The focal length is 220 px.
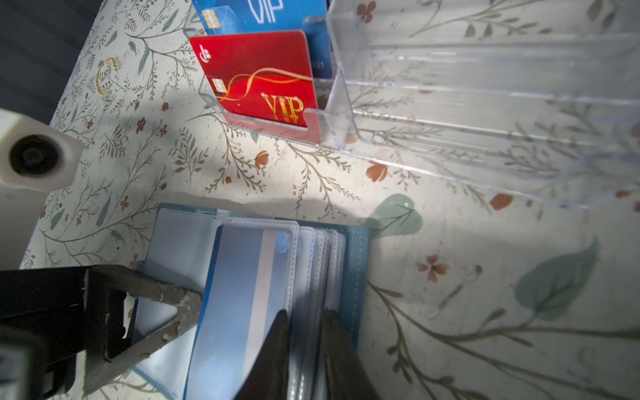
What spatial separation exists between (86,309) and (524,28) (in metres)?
0.274

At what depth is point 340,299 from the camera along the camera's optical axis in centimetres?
9.9

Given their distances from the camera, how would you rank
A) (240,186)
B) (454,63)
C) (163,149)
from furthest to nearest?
(163,149), (240,186), (454,63)

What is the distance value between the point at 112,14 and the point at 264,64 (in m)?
0.433

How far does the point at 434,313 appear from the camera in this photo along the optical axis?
0.094 m

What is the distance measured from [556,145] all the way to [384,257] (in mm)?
80

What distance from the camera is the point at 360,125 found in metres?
0.127

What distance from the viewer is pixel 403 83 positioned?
0.401 feet

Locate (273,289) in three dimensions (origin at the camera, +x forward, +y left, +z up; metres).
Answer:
(0.095, 0.015, -0.037)

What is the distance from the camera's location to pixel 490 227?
0.092 m

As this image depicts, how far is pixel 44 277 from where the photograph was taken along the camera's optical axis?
12.0 cm

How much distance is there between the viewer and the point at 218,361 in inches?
3.99

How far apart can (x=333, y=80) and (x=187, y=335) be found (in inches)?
6.04

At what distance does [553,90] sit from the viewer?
0.093m

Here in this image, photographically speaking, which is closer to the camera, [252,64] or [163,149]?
[252,64]

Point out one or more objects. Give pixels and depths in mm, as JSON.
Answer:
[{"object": "blue credit card", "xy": [238, 294], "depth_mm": 105}]

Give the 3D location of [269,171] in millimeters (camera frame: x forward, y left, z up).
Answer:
(149, 26, 15)

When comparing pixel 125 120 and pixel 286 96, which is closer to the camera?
pixel 286 96
